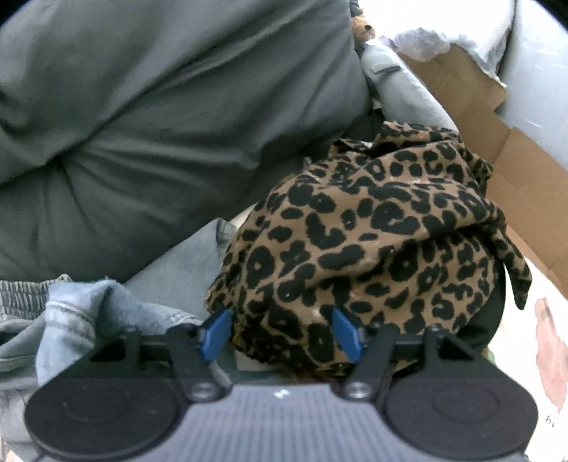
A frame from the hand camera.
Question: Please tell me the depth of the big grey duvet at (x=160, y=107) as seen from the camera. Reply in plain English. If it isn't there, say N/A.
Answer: The big grey duvet at (x=160, y=107) is at a depth of 19.8 cm.

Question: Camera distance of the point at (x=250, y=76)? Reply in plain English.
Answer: In camera coordinates, the point at (x=250, y=76) has a depth of 22.2 cm.

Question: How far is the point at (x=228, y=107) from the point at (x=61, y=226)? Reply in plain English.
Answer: Straight-line distance, the point at (x=228, y=107) to the point at (x=61, y=226): 20.2 cm.

